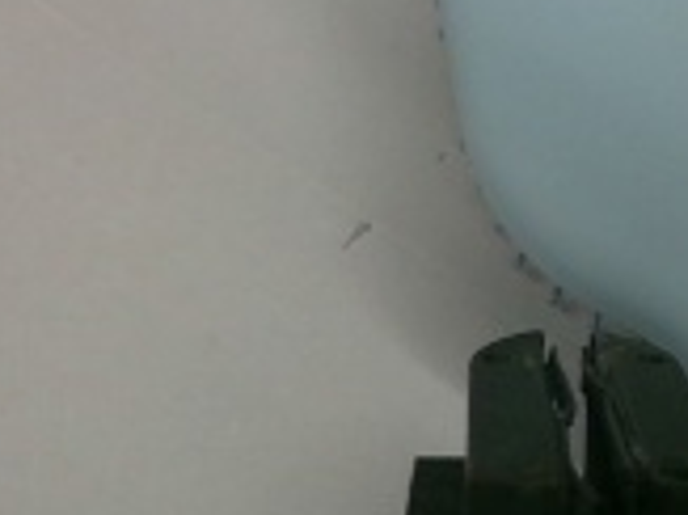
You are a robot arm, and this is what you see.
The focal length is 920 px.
Prompt: What's the distance to point (284, 394) from the camera position (millimetres)? Just the number.
Response: 141

Prompt: How far away does point (2, 466) sit from the point where this was shot (millimetres)? Just the number.
Response: 145

Prompt: How much farther from the camera is point (360, 170) than point (567, 225) (millimetres)? Just the number.
Response: 44

Prompt: Point (373, 348) to point (567, 225), how far (millimetres)? Just the number.
Response: 44

Prompt: Assess if point (27, 462) is at a larger distance from the camera than point (145, 31).
Response: Nope

